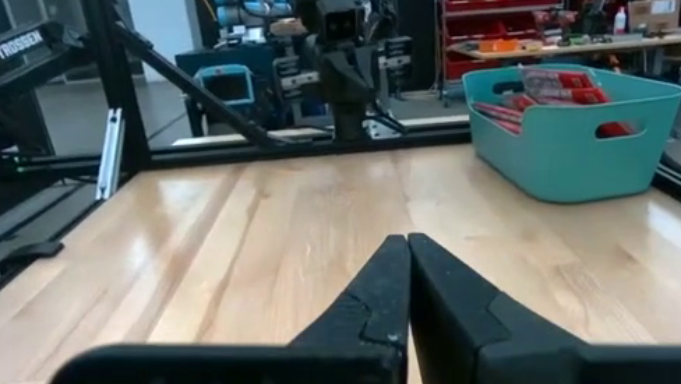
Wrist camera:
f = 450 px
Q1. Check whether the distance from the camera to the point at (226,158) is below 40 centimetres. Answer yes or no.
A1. no

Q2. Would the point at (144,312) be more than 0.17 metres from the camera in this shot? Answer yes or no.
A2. yes

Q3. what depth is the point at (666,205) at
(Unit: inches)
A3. In this image, the depth of the point at (666,205) is roughly 18.9 inches.

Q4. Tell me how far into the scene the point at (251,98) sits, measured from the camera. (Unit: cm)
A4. The depth of the point at (251,98) is 272.5 centimetres.

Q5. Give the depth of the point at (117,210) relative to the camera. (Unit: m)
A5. The camera is separated from the point at (117,210) by 0.619 metres.

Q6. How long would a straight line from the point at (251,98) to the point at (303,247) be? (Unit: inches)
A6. The straight-line distance between the point at (251,98) and the point at (303,247) is 93.8 inches.

